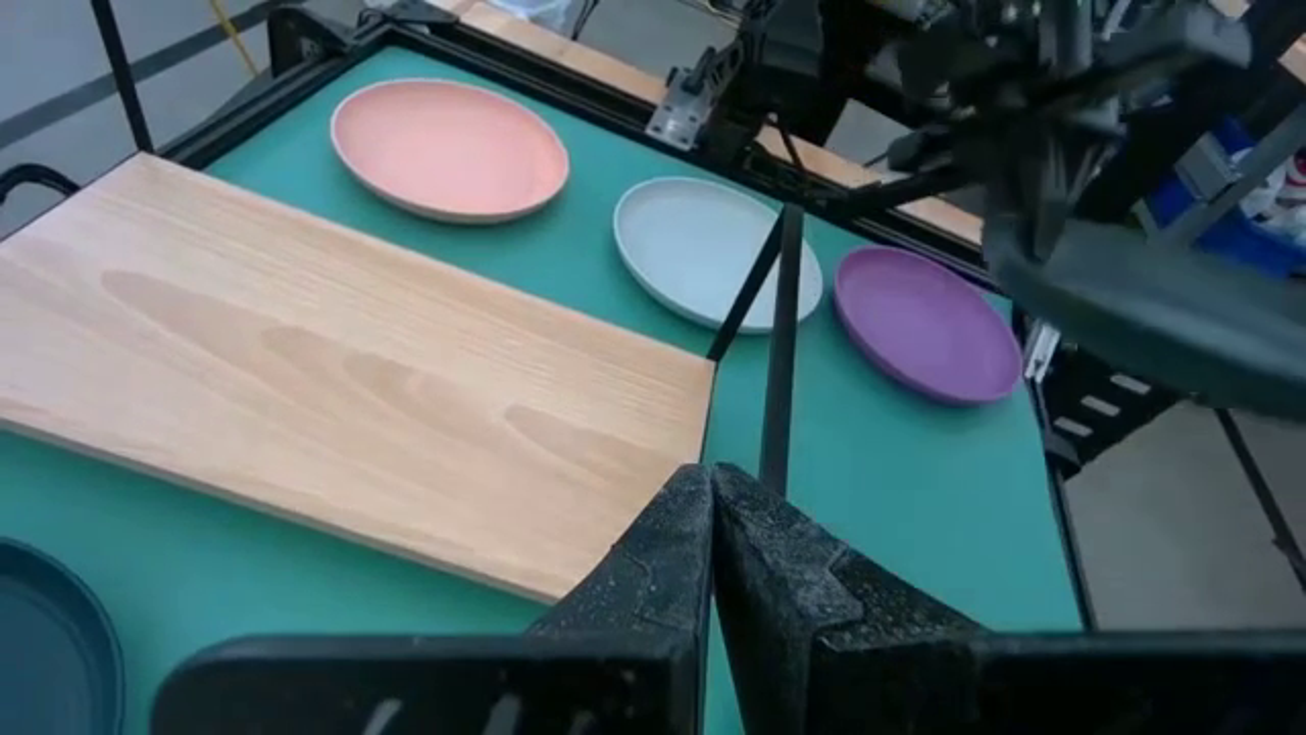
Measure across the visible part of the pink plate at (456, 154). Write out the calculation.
True span ≈ 18.6 cm
Opposite edges: (337, 151), (566, 151)
Apparent span = 566 - 337 = 229 px
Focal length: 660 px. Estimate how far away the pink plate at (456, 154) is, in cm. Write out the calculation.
Distance = focal length · true span / apparent span = 660 · 18.6 / 229 = 53.6 cm
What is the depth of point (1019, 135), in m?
0.361
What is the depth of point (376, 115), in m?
0.553
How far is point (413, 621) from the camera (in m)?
0.330
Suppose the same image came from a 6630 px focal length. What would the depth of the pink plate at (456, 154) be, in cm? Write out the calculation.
Distance = focal length · true span / apparent span = 6630 · 18.6 / 229 = 538.5 cm
